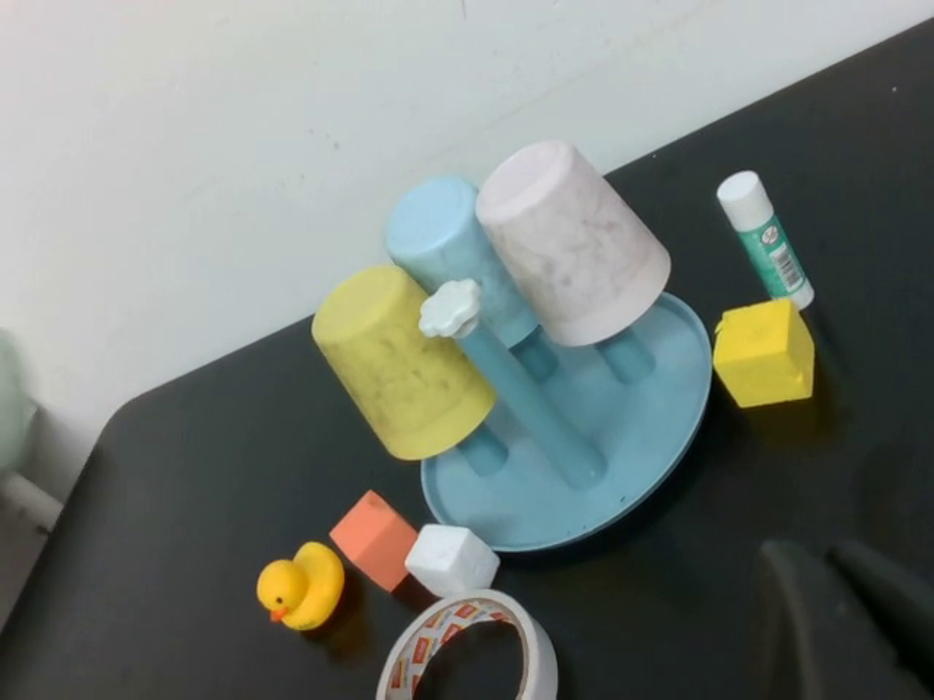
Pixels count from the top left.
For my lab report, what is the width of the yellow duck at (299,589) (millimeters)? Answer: Something like 42 millimeters.
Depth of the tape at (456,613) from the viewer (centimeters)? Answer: Estimated at 39 centimeters.
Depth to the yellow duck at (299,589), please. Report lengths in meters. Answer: I'd estimate 0.46 meters.
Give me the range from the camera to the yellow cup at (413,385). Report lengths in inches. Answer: Approximately 16 inches.
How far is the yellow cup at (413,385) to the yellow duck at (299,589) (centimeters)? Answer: My estimate is 13 centimeters.
